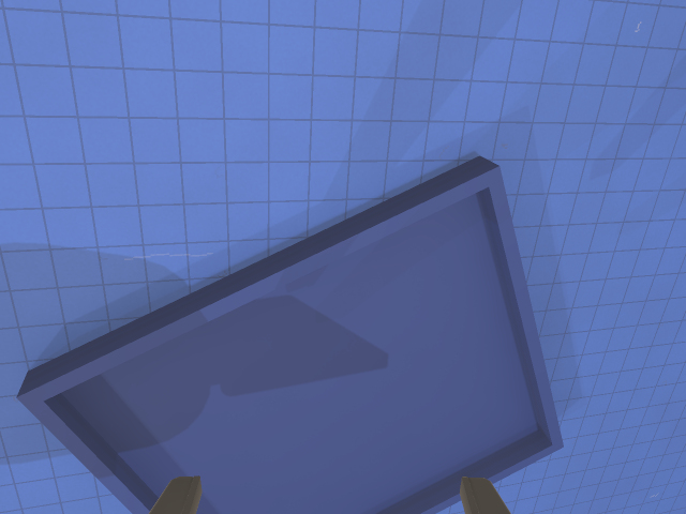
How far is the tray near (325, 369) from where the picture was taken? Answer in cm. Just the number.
17.1

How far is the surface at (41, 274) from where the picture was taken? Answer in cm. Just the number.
13.6

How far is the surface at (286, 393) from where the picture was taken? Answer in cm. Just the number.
17.1

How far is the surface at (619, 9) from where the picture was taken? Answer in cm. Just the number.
14.7

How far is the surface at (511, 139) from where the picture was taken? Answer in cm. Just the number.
15.6

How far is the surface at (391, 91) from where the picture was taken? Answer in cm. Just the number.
14.0

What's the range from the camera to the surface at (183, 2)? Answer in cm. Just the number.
11.9

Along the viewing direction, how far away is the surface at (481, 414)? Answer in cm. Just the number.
20.0

